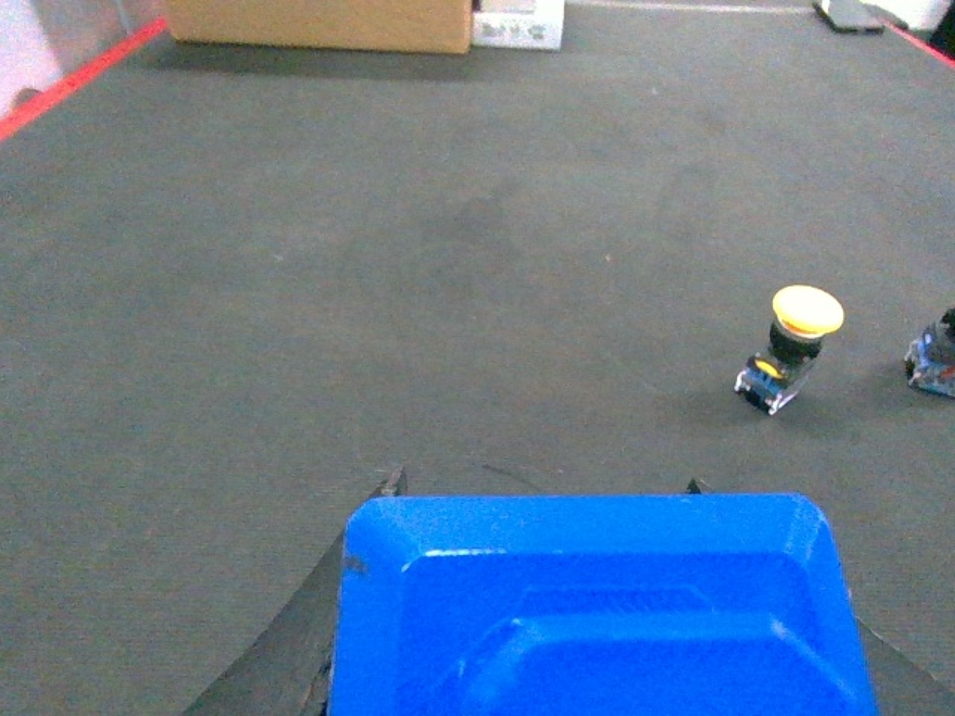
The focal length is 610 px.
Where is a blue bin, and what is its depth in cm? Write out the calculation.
Position in the image: (596, 610)
Endpoints: (337, 604), (851, 604)
Size in pixels = 851 − 337 = 514 px
Real size ≈ 5.2 cm
Depth = focal length × real size / size in pixels = 610 × 5.2 / 514 = 6.2 cm
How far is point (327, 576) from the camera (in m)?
0.073
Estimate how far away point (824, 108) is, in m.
0.814
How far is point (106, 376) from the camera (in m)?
0.413
